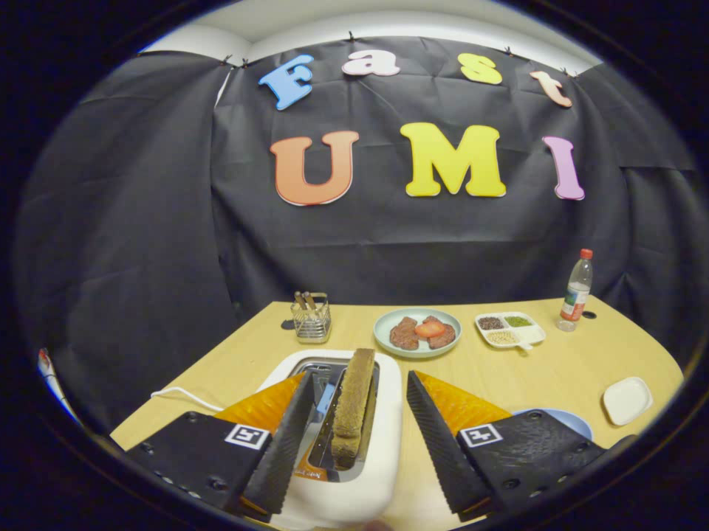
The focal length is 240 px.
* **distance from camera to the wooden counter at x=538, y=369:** 319 millimetres
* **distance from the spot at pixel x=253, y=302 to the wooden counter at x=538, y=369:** 1003 millimetres
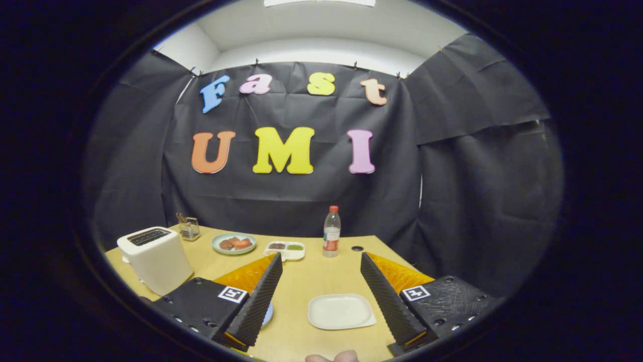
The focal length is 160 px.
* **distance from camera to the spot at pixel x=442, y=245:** 678 millimetres
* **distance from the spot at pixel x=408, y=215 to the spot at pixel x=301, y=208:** 708 millimetres
